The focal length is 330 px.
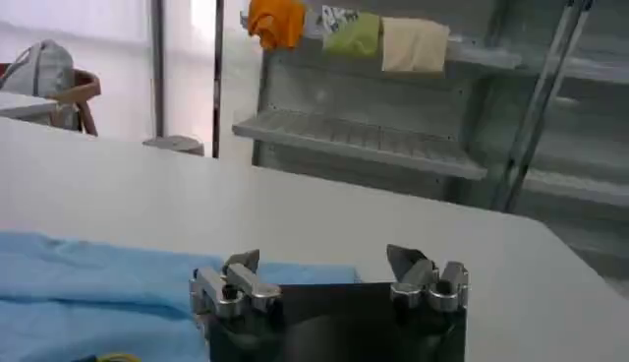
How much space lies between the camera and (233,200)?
500 millimetres

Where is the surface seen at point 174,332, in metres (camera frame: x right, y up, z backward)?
(-0.117, -0.119, -0.264)

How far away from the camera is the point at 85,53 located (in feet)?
6.107

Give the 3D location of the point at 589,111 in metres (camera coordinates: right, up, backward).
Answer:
(1.068, 0.297, -1.268)

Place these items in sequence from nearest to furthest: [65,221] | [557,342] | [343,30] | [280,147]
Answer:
[557,342], [65,221], [343,30], [280,147]

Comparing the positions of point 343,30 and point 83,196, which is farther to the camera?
point 343,30

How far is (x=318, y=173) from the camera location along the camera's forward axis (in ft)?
5.109

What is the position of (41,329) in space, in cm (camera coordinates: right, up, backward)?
(-21.5, -11.0, -25.0)

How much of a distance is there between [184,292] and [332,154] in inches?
49.07

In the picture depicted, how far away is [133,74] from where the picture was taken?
6.069 ft

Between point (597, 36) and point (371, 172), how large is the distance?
975 mm

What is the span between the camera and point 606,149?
1316mm

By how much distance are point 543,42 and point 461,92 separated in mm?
457

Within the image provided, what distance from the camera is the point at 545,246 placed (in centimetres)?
50.6

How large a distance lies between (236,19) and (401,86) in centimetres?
87.1

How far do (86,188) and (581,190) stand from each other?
134.5 centimetres

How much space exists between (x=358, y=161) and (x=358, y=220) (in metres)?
1.028

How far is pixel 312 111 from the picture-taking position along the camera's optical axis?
4.923 feet

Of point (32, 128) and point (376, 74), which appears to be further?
point (376, 74)

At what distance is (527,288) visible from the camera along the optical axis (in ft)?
1.294

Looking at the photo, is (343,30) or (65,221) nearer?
(65,221)

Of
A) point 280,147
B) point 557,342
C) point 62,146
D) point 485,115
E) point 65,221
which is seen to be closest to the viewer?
point 557,342

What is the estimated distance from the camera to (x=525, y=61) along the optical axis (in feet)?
3.234
